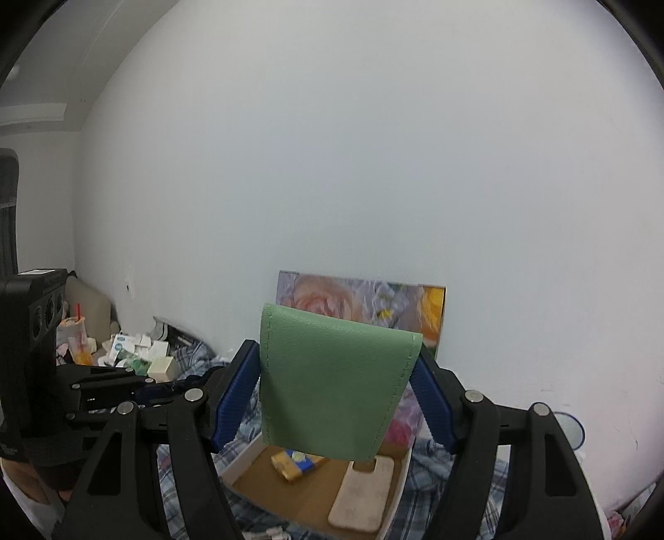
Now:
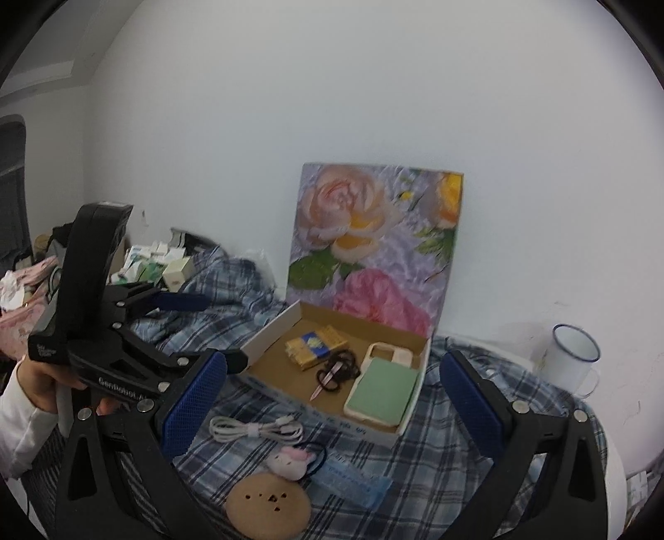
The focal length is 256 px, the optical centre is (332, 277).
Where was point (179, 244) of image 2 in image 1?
[162, 335]
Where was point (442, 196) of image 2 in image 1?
[422, 313]
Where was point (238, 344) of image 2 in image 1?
[226, 453]
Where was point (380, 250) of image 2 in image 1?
hidden
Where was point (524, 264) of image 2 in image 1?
[508, 363]
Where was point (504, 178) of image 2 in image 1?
[490, 283]
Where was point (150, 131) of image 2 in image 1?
[132, 204]
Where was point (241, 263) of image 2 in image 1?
[222, 363]
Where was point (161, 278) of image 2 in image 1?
[146, 376]
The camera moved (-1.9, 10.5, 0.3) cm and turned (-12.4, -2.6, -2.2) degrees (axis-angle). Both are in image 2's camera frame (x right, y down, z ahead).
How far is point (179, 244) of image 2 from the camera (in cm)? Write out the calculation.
Match in image 1: (162, 335)
Lens distortion: too large to triangulate
Estimated depth ≈ 63.4 cm
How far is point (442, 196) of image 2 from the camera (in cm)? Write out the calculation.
Match in image 1: (422, 313)
Lens distortion: too large to triangulate
Estimated depth ≈ 34.9 cm
